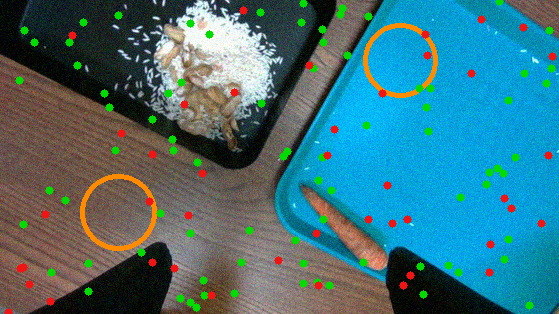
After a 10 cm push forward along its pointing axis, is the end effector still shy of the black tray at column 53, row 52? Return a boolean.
true
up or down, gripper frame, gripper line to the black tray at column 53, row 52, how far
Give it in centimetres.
4.4 cm up
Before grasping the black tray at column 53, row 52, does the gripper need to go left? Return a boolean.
true
